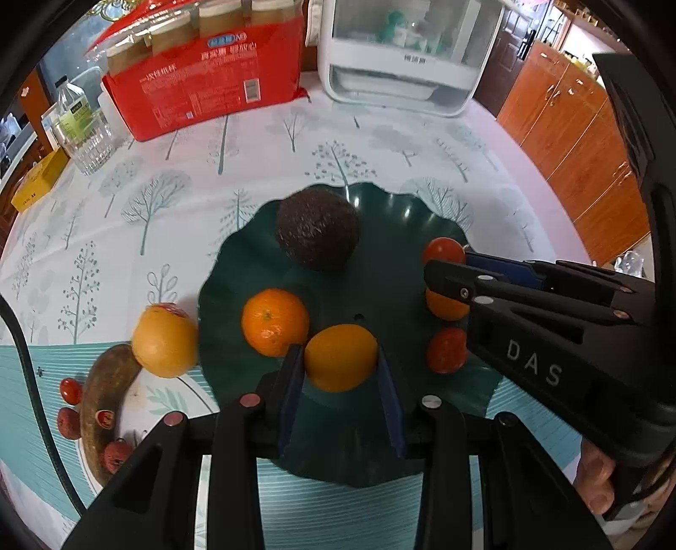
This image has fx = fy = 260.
Tell me how much more distant the dark green scalloped plate at column 423, row 212 is than the mandarin at column 275, row 320. No need to be exact. about 7 cm
Tell me how much more distant the red carton at column 203, row 85 is than the stickered yellow orange at column 165, row 340. No need to be exact. about 10 cm
Tell me how much more distant point column 527, row 400 is than point column 477, row 434. No need to be exact. about 12 cm
